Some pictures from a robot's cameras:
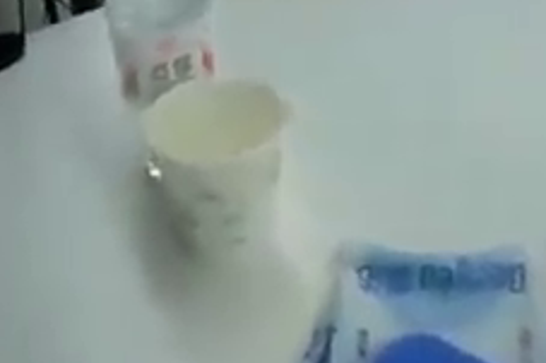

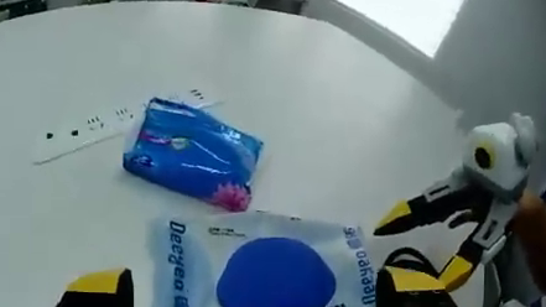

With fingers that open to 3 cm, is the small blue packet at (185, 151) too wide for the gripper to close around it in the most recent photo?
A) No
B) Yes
B
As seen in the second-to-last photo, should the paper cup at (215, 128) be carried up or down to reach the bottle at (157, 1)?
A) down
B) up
B
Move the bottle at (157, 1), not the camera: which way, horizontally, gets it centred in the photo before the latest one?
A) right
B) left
A
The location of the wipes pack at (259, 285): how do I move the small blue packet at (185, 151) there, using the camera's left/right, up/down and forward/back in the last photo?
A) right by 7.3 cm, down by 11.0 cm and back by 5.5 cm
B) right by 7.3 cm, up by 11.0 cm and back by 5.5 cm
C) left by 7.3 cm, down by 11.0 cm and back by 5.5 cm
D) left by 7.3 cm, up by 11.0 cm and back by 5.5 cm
A
